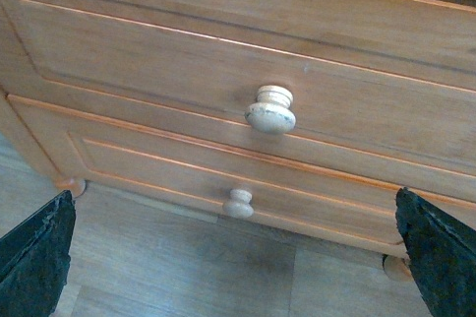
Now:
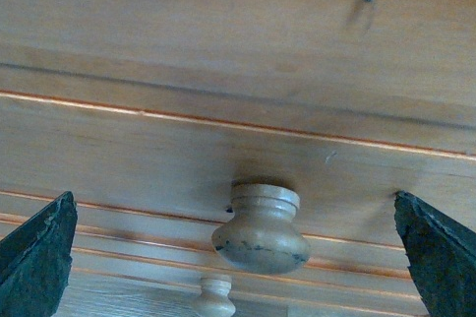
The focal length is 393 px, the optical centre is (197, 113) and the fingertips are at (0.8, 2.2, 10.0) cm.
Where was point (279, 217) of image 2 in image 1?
[282, 102]
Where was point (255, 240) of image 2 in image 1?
[266, 107]
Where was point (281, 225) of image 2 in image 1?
[280, 104]
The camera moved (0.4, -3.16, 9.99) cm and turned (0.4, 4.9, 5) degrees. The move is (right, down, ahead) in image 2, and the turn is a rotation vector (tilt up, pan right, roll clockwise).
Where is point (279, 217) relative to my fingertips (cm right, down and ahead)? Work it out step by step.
In image 1: (282, 102)
Lens distortion: small
With the camera's turn undone = (282, 102) rotated by (-0.4, -4.9, -5) degrees = (246, 99)
Disparity in y = 99 - 217 = -118 px
Pixels from centre = 99 - 113 = -14 px
Depth = (focal length * move down - pixels from centre * move ahead) / disparity = (393 * (-3.16) - (-14) * 9.99) / (-118) = (-1241.88 - (-139.86)) / (-118) = -1102.02 / (-118) = 9.3 cm
Right of the camera = (x - centre x) * depth / focal length = (279 - 197) * 9.3 / 393 = 1.9 cm
Down from the camera = (y - centre y) * depth / focal length = (217 - 113) * 9.3 / 393 = 2.5 cm
From the fingertips = (right, down, depth) - fingertips = (1.9, 2.5, 9.3) - (0.8, 2.2, 10.0) = (1.1, 0.3, -0.7) cm
Is that point where the fingertips would close? yes
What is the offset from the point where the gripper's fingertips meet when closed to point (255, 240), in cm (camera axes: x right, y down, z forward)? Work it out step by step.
In image 1: (266, 107)
Lens distortion: small
With the camera's turn undone = (266, 107) rotated by (-0.4, -4.9, -5) degrees = (231, 105)
Disparity in y = 105 - 240 = -135 px
Pixels from centre = 105 - 113 = -8 px
Depth = (focal length * move down - pixels from centre * move ahead) / disparity = (393 * (-3.16) - (-8) * 9.99) / (-135) = (-1241.88 - (-79.92)) / (-135) = -1161.96 / (-135) = 8.6 cm
Right of the camera = (x - centre x) * depth / focal length = (255 - 197) * 8.6 / 393 = 1.3 cm
Down from the camera = (y - centre y) * depth / focal length = (240 - 113) * 8.6 / 393 = 2.8 cm
From the fingertips = (right, down, depth) - fingertips = (1.3, 2.8, 8.6) - (0.8, 2.2, 10.0) = (0.5, 0.6, -1.4) cm
Is that point where the fingertips would close? yes
